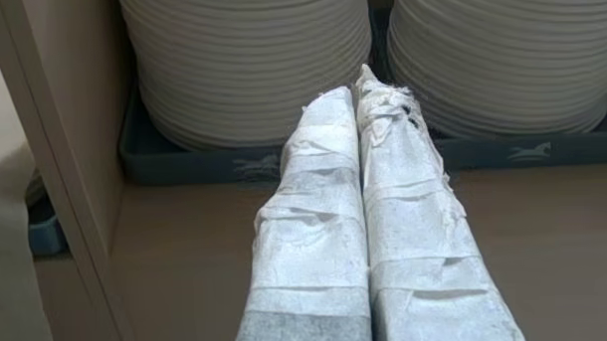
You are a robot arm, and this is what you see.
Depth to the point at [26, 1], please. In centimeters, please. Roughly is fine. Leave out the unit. 40
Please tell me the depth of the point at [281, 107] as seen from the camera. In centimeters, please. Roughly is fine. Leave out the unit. 58
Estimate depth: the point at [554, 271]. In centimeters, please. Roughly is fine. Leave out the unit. 61
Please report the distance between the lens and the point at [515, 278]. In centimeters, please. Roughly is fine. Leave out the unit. 61
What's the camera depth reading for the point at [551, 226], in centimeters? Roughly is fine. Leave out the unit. 58
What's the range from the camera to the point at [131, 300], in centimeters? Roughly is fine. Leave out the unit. 61
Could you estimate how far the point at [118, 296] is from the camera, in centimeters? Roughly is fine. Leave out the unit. 60
